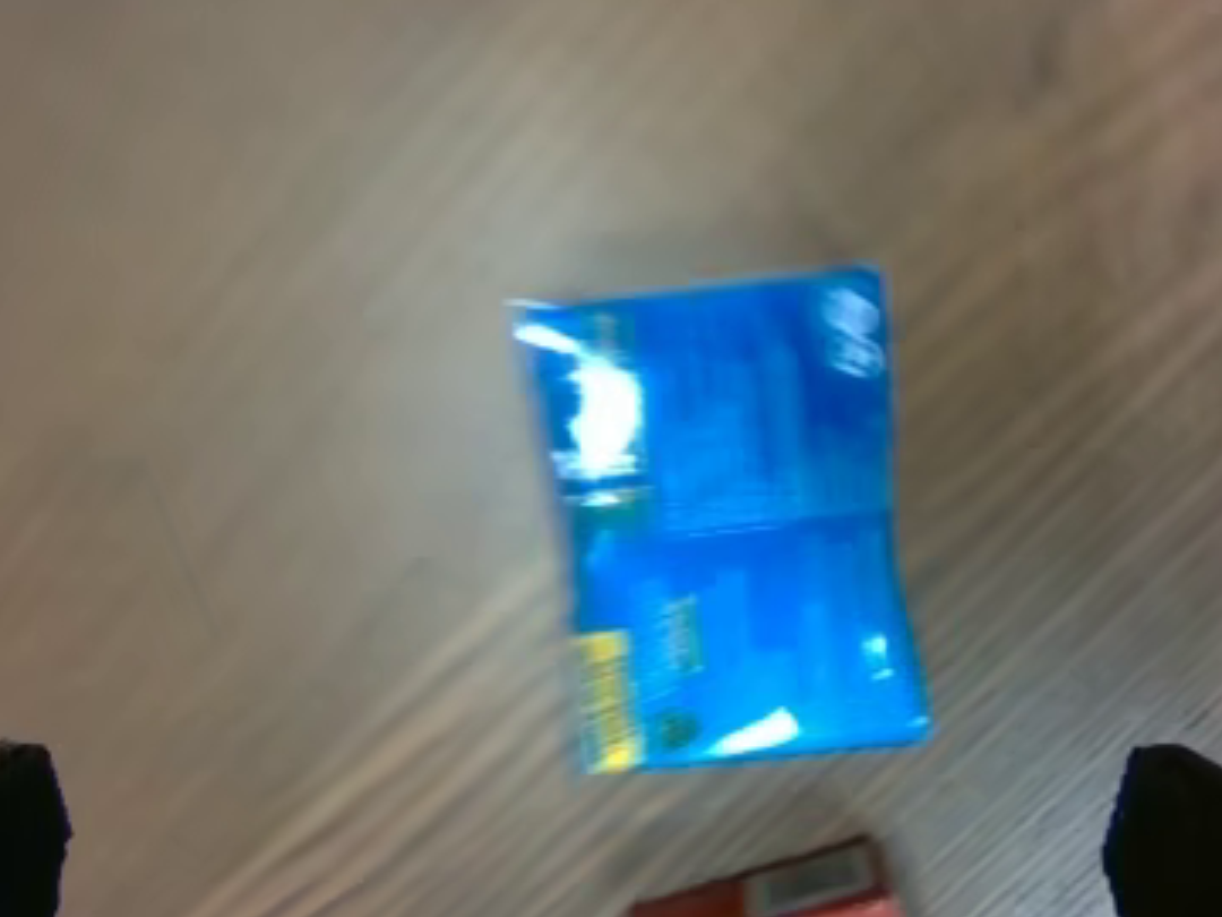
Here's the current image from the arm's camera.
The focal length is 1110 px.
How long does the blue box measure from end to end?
109 mm.
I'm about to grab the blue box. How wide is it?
74 mm.
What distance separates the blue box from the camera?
252 mm.
